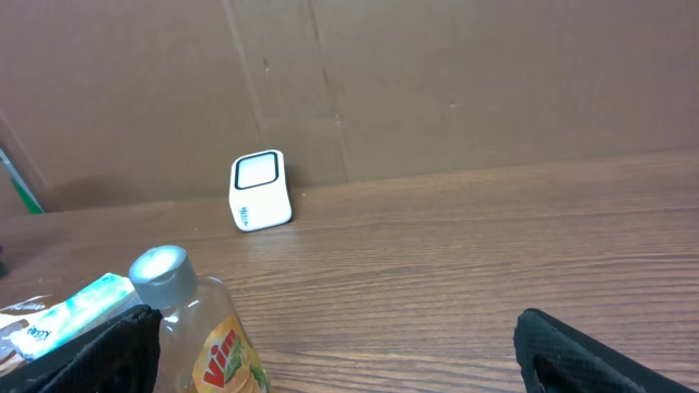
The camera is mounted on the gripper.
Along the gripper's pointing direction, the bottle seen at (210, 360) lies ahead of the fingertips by 76 mm.
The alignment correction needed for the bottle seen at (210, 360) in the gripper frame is 81 mm to the left and 104 mm down.
